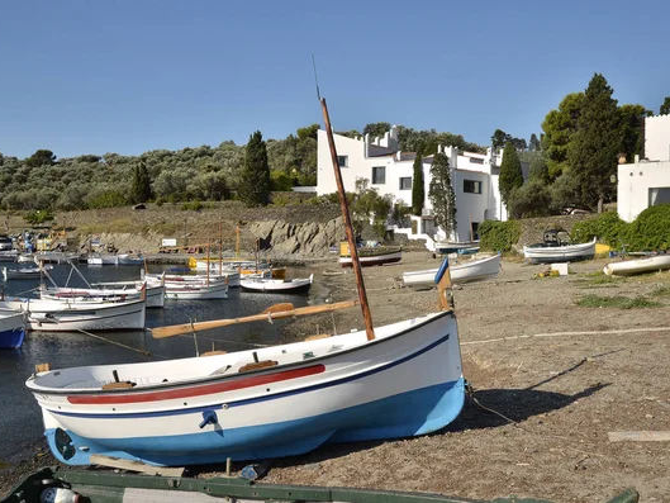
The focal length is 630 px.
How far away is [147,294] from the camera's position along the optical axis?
3224 centimetres

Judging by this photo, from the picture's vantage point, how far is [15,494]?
21.5 ft

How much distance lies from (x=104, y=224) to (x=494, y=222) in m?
51.0

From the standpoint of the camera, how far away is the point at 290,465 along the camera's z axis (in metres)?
8.79

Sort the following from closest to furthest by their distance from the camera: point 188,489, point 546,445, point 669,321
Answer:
point 188,489, point 546,445, point 669,321

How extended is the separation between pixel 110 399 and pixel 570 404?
672cm

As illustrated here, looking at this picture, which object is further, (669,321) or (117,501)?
(669,321)

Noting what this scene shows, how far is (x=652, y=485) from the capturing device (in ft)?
21.1

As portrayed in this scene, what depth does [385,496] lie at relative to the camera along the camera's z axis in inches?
210

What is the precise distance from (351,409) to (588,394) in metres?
3.94

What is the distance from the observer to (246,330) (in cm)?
2553

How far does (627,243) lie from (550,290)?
1459cm

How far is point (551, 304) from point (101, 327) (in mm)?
17160

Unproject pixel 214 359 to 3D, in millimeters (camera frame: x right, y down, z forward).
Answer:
(-1992, 1783, 10503)

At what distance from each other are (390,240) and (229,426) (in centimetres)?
5359

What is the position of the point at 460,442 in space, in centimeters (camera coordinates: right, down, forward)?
(169, 258, 852)

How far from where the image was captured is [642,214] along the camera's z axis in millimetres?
34537

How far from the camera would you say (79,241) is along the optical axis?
3107 inches

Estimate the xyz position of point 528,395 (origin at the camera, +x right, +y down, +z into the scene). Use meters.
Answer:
(3.16, 2.35, 10.29)

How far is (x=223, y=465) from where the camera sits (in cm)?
917

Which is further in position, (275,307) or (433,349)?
(275,307)

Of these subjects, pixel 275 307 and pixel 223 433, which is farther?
pixel 275 307

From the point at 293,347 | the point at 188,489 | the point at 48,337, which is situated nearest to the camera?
the point at 188,489
